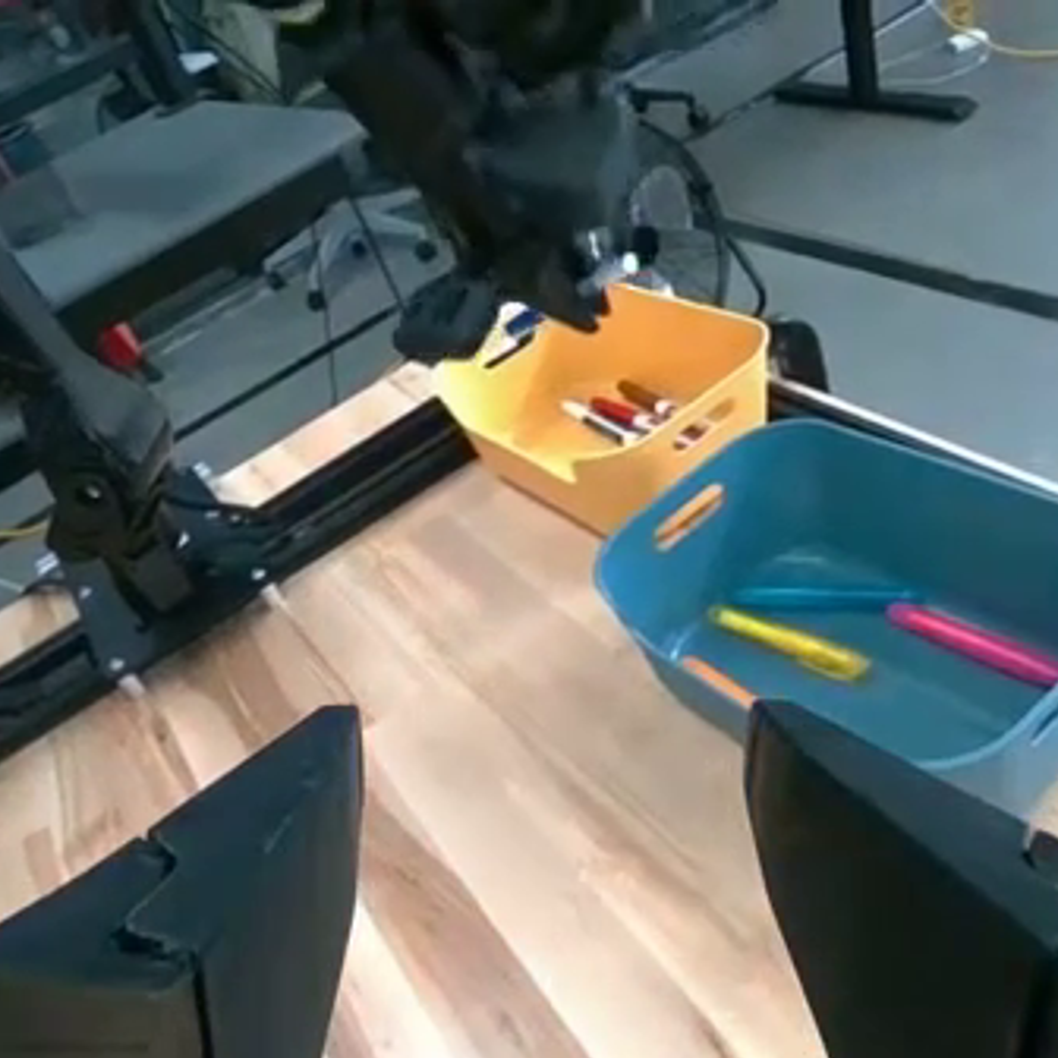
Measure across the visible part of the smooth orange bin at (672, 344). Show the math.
Physical size ≈ 18.0 cm
Edges: (492, 470), (732, 314)
Apparent size = √((732 - 492)² + (470 - 314)²) = 286 px
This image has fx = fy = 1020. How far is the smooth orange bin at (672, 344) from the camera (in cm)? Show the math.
Depth = focal length · physical size / apparent size = 1020 · 18.0 / 286 = 64.2 cm
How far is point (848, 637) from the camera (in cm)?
49.9
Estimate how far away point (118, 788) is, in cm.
60.6
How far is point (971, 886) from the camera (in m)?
0.066
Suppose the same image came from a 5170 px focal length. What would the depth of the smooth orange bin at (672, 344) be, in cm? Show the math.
Depth = focal length · physical size / apparent size = 5170 · 18.0 / 286 = 325.4 cm
